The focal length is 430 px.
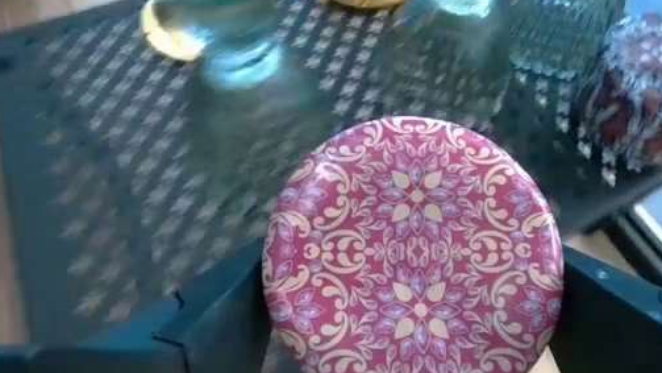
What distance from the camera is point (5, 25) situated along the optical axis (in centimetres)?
42.9

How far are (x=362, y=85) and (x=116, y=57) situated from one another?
0.125 m

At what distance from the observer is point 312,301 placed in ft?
0.274

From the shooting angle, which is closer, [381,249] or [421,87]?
[381,249]

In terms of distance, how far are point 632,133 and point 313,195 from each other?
14.1 cm

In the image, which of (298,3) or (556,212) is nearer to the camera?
(556,212)

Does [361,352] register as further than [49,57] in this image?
No

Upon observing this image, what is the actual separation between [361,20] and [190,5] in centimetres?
13.0

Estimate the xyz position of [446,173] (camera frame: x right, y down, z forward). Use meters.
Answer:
(0.024, -0.003, 0.088)

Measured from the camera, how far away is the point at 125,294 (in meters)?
0.166

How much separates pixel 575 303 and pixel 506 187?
0.085 feet

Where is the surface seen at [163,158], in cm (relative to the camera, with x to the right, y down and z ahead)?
(-7.2, -1.2, 19.3)

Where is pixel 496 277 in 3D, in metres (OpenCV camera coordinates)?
(0.033, 0.018, 0.082)

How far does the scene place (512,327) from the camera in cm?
8.0

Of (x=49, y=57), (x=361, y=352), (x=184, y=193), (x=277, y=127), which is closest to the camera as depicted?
(x=361, y=352)

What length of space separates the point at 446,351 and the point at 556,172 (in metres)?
0.135

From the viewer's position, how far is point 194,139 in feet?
0.650

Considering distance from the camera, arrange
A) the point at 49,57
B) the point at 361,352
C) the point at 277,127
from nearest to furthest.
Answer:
the point at 361,352, the point at 277,127, the point at 49,57

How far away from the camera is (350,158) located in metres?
0.091

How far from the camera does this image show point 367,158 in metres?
0.090

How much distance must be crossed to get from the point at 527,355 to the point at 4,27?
20.58 inches

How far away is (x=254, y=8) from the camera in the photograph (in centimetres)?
12.6

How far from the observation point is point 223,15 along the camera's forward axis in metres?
0.124
